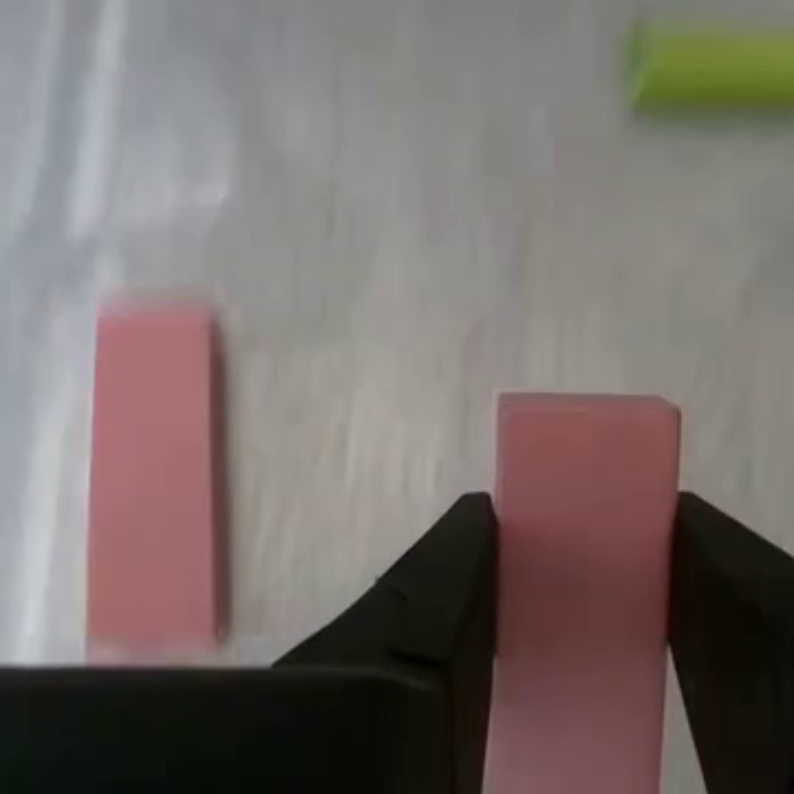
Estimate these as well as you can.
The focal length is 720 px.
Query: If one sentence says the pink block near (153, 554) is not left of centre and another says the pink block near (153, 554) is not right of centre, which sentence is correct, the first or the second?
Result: the second
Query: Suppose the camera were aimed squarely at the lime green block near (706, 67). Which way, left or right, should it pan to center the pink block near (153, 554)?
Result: left
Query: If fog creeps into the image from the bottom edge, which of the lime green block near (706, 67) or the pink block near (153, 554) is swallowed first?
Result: the pink block
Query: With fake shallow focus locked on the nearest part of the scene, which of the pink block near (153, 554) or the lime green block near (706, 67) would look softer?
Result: the lime green block
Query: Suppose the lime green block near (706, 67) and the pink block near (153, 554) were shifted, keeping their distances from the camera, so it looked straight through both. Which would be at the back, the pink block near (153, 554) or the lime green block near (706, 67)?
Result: the lime green block
